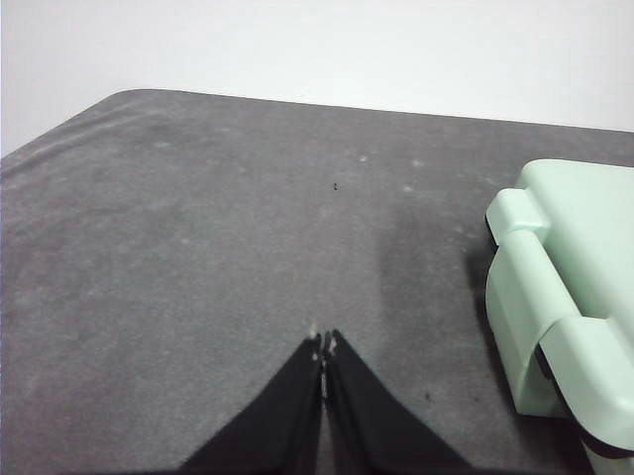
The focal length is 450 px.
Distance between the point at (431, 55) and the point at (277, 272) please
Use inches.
Approximately 17.7 inches
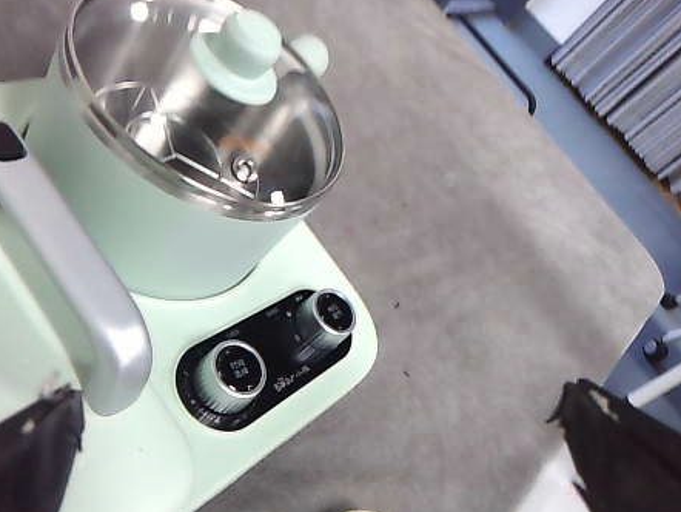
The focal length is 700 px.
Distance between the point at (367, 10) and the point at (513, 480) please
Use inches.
Approximately 22.8 inches
